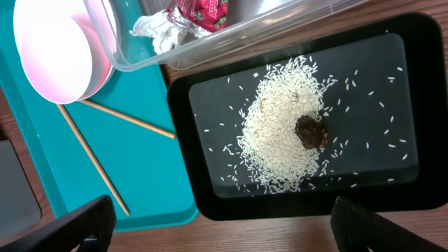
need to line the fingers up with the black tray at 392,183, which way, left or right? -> Right.
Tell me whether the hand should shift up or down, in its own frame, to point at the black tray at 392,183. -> Down.
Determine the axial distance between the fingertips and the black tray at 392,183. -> 0.138 m.
